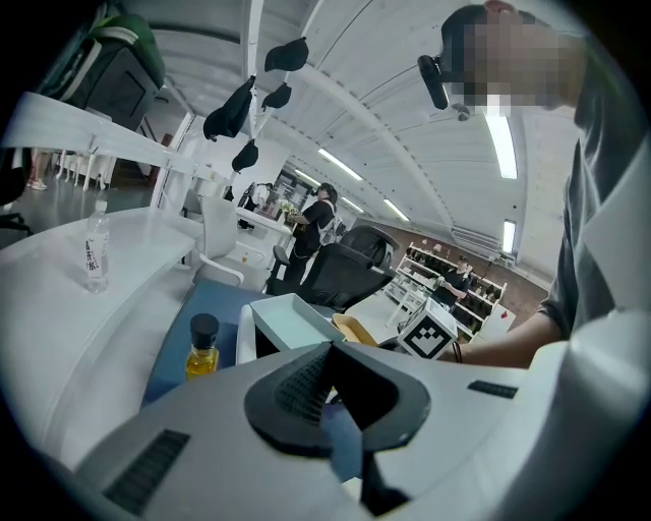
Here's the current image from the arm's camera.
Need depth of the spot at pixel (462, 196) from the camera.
2.30m.

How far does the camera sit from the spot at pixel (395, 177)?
3.14m.

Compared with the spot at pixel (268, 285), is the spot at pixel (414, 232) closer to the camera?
No.

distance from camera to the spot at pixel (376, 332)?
2.23m.

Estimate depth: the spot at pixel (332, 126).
2.40m.

